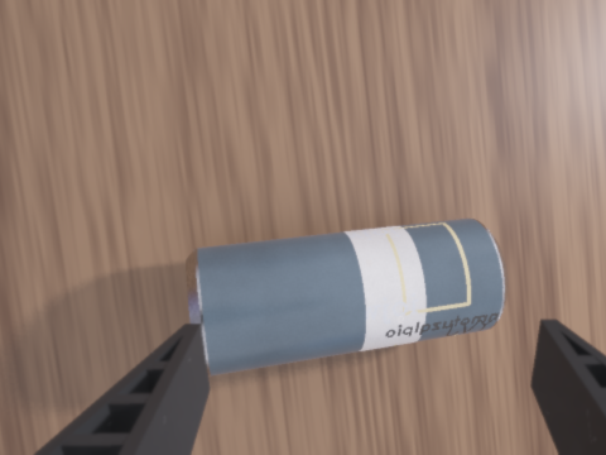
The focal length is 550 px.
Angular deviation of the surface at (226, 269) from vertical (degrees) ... 45
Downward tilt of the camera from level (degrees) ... 80
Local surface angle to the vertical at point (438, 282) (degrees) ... 82
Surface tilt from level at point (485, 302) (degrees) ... 17
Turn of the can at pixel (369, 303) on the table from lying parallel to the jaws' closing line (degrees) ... 4
